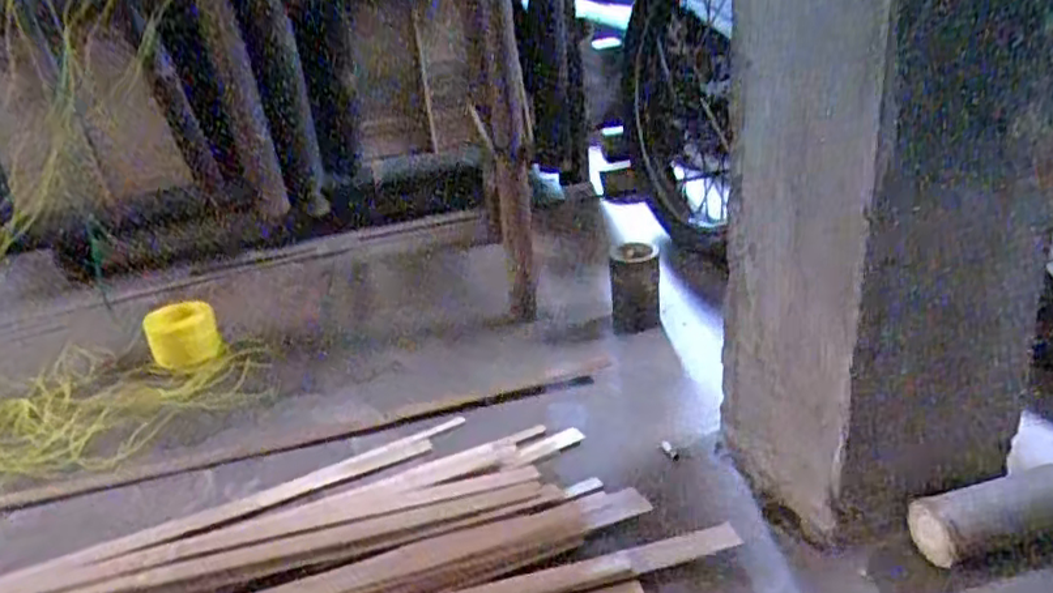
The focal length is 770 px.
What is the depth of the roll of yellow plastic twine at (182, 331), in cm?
118.4
